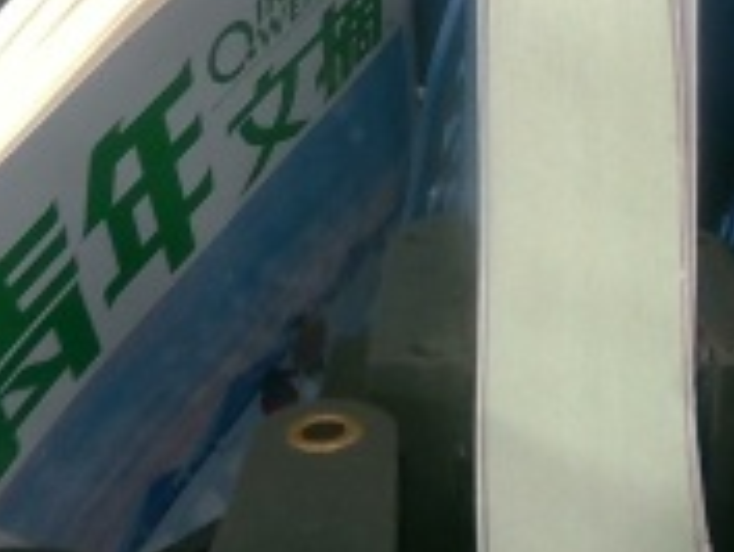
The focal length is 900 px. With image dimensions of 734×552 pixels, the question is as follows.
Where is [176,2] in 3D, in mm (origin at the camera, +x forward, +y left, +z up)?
(183, 38, 55)

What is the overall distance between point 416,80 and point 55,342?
0.512 ft

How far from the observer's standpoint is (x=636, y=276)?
0.074 meters

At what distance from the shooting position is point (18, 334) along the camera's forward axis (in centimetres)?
19.2

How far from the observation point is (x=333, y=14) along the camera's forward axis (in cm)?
23.6

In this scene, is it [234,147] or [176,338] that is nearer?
[234,147]

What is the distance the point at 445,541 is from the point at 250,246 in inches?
7.47

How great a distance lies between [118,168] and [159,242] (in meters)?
0.030

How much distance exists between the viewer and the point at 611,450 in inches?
2.81

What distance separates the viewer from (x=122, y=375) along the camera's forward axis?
0.236 meters

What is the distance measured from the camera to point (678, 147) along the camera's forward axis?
0.075 m

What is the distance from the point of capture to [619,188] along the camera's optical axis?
0.246 ft

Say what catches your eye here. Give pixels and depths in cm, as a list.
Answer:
- white book (101, 205): 19.5 cm

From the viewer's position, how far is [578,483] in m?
0.071

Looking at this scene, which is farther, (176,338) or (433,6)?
(433,6)

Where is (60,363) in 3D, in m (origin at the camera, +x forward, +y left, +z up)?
(0.210, 0.067, -0.019)

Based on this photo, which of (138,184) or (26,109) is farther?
(138,184)
